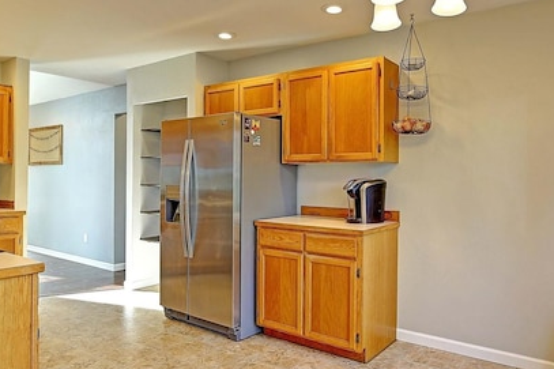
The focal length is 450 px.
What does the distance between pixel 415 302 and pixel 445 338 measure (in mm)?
322

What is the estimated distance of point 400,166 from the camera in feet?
11.4

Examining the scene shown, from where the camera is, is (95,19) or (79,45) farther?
(79,45)

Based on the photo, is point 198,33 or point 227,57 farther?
point 227,57

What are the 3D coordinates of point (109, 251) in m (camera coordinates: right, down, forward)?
(-2.29, 0.91, 6.28)

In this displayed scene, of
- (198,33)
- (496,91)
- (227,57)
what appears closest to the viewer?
(496,91)

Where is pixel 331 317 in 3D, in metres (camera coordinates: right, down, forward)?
(0.39, 0.95, 3.17)

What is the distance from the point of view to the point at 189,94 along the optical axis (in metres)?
4.41

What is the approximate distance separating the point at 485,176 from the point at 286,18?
185 centimetres

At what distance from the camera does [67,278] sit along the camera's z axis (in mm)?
5768

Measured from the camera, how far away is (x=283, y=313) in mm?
3464

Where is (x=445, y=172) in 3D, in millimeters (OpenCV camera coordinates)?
(1253, -91, 3265)

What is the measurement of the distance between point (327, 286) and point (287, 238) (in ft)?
1.58

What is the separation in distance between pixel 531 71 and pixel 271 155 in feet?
6.65

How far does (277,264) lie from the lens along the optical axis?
139 inches

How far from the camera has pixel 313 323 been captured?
328 centimetres

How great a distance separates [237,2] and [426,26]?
1.44 m

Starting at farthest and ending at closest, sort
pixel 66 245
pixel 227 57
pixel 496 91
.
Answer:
pixel 66 245 → pixel 227 57 → pixel 496 91

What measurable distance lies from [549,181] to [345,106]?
1.49m

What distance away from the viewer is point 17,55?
450 centimetres

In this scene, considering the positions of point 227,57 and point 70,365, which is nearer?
point 70,365

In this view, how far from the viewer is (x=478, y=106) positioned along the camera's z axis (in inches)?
123

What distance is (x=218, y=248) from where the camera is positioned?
11.8 ft
